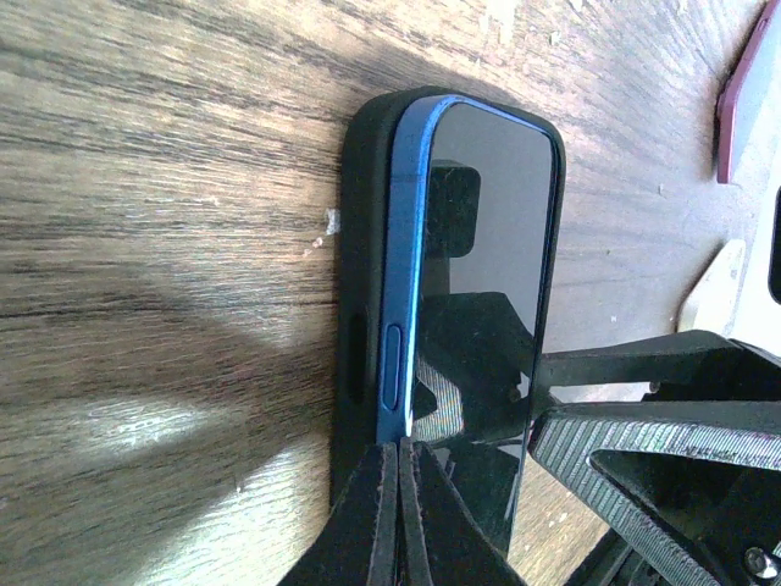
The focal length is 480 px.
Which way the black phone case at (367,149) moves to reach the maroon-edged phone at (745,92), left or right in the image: right.
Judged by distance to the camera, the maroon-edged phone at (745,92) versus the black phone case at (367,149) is farther.
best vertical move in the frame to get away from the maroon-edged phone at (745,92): down
